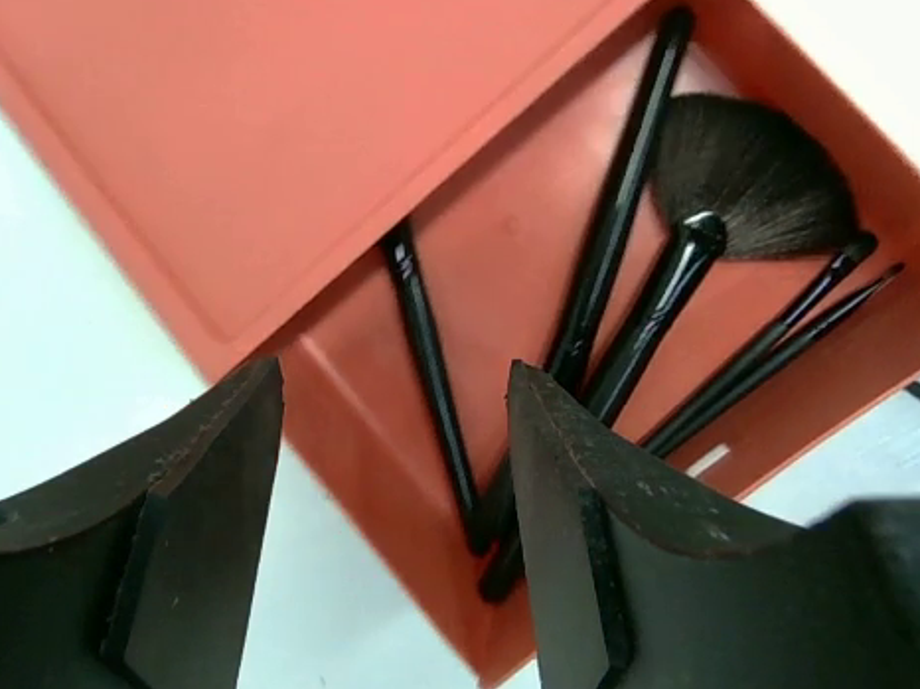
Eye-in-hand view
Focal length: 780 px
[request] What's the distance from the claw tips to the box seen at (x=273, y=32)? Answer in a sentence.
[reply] Measured from the fingertips, the box is 11.9 cm away.
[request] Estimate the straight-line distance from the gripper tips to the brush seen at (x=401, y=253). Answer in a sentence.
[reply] The separation between the fingertips and the brush seen at (x=401, y=253) measures 13.0 cm.
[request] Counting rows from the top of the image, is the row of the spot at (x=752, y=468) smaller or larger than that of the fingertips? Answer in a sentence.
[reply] The row number is larger for the spot at (x=752, y=468).
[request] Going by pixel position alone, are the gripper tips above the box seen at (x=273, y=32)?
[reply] No.
